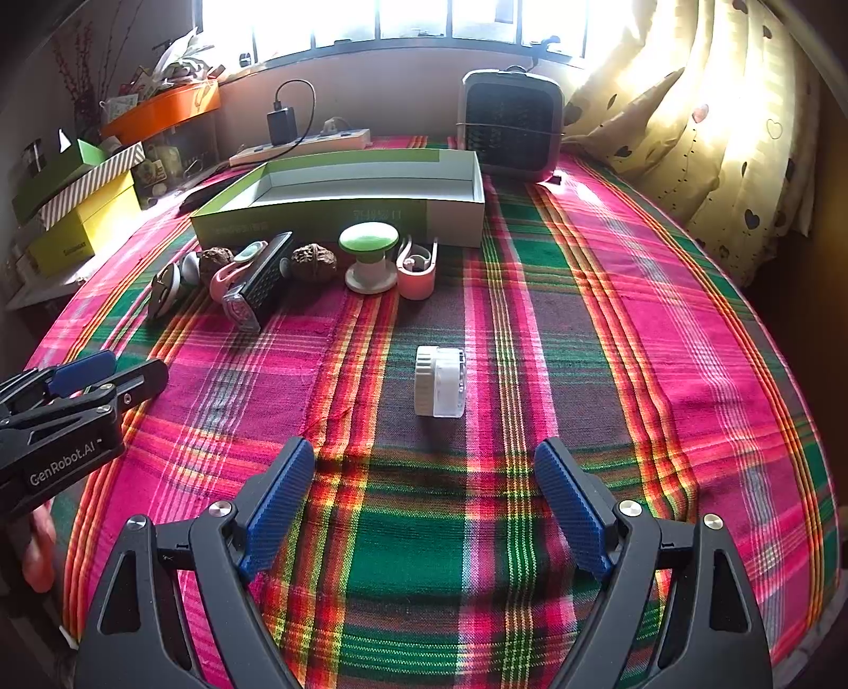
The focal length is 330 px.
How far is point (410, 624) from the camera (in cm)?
7.7
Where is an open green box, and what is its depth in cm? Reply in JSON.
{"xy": [339, 215], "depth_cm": 20.4}
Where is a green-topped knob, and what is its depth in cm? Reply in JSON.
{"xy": [370, 257], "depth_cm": 16.8}
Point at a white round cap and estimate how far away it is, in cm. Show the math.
Location: (440, 380)
Opposite edges: (438, 418), (442, 347)
Size in the image = √((442 − 438)² + (418 − 347)²) = 71 px
Physical size ≈ 2.6 cm
Distance from the camera = focal length × physical size ÷ size in the image = 330 × 2.6 ÷ 71 = 12.1 cm
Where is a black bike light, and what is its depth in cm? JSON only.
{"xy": [260, 284], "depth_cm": 15.9}
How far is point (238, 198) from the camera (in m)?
0.27
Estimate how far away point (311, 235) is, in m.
0.22
